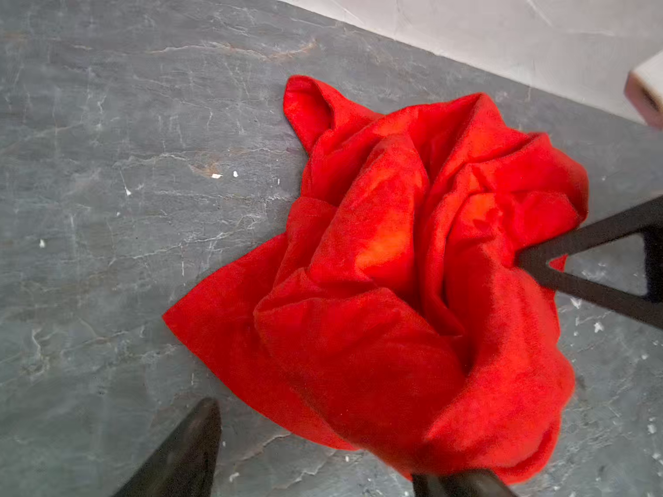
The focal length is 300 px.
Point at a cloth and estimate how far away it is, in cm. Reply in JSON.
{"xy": [416, 273], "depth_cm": 14.9}
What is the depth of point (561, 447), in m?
0.199
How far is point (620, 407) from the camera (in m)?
0.226
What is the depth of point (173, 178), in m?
0.212
